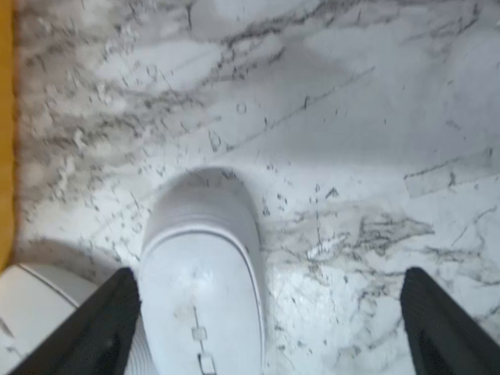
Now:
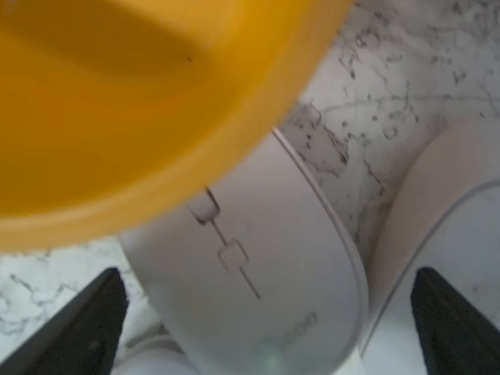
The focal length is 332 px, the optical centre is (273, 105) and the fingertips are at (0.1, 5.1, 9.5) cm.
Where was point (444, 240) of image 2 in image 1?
[145, 296]
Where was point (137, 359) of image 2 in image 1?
out of view
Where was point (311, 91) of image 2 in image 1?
[76, 231]
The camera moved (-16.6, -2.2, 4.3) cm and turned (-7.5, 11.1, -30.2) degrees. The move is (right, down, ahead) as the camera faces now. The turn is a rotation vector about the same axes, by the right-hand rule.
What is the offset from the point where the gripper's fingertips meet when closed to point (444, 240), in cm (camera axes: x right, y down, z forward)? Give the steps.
In image 1: (145, 296)
Lens distortion: small
Corrected for the turn = (145, 296) rotated by (7.5, -11.1, 30.2) degrees = (-1, 152)
Disparity in x = -1 - 444 = -445 px
Pixels from centre = -1 - 273 = -274 px
Depth = (focal length * move right - pixels from centre * move ahead) / disparity = (332 * (-16.6) - (-274) * 4.3) / (-445) = (-5511.2 - (-1178.2)) / (-445) = -4333 / (-445) = 9.7 cm
Right of the camera: about 5.0 cm
Down from the camera: about 3.7 cm
From the fingertips = (right, down, depth) - fingertips = (5.0, 3.7, 9.7) - (0.1, 5.1, 9.5) = (4.9, -1.4, 0.2) cm
If I closed now, would that point be between the fingertips? maybe
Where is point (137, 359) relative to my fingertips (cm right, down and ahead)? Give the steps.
In image 1: out of view, so can't triangulate
Estimated depth: about 11.1 cm
Right of the camera: about -4.6 cm
Down from the camera: about 8.0 cm
From the fingertips = (right, down, depth) - fingertips = (-4.6, 8.0, 11.1) - (0.1, 5.1, 9.5) = (-4.7, 2.9, 1.6) cm
If I closed now, would that point be between the fingertips? no
